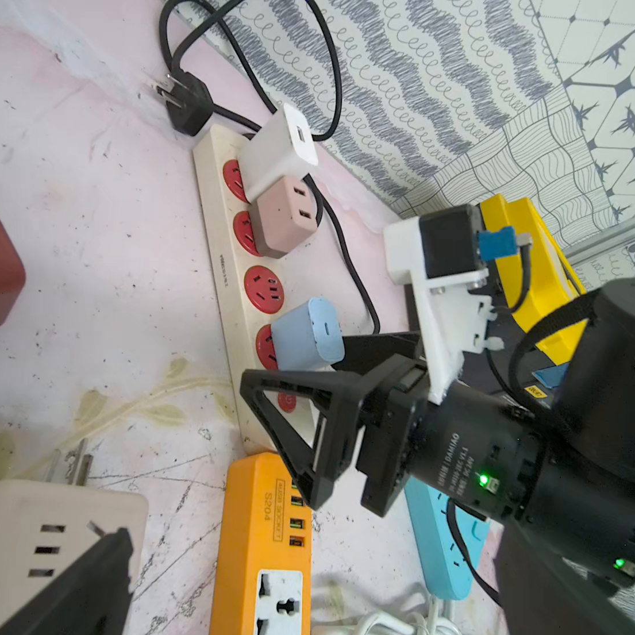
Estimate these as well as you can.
**How much lateral travel brings the tool tip in line with the white adapter at pixel (280,154)?**
1.0 inches left.

**Would a 20 inches advance of the TCP along its approach vector fall short of the plug at pixel (284,219)?**
No.

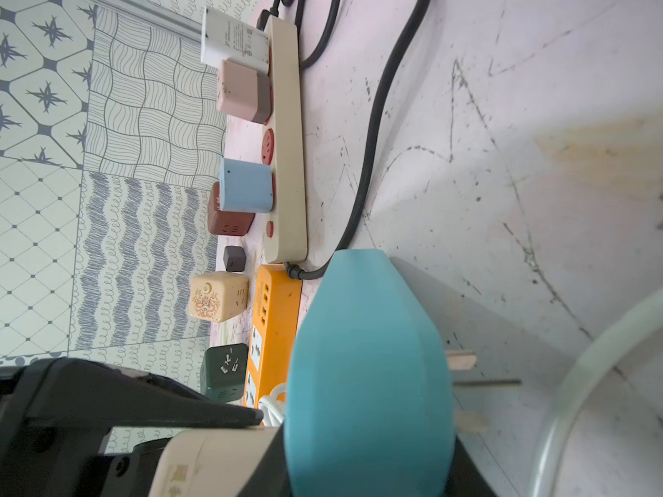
**How much lateral travel brings the tool tip in line with the beige cube at pixel (218,300)?**
7.9 inches left.

**Would a 6 inches advance of the TCP along its approach vector fall short of the beige cube at pixel (218,300)?**
Yes.

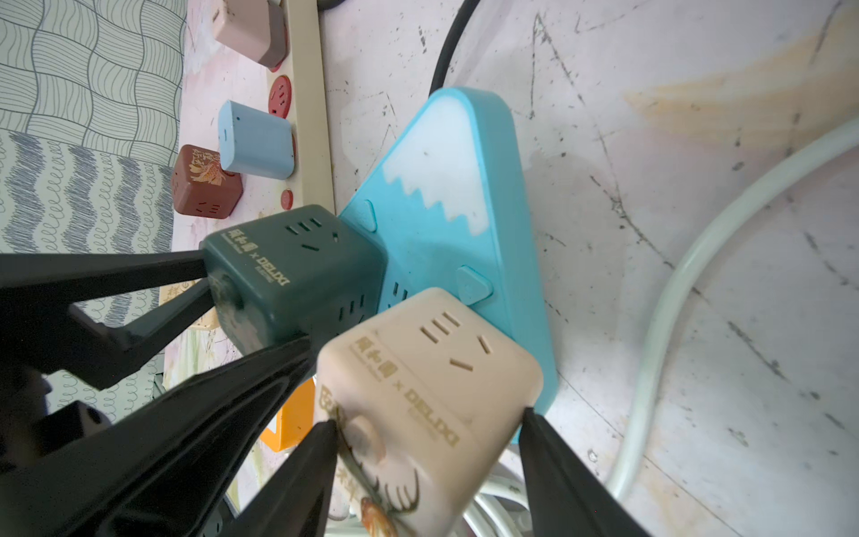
**How much lateral travel brings the tool tip in line with the brown cube at pixel (207,189)?**
9.9 inches left.

**Would a 5 inches advance of the TCP along its approach vector fall short of the brown cube at pixel (207,189)?**
Yes.

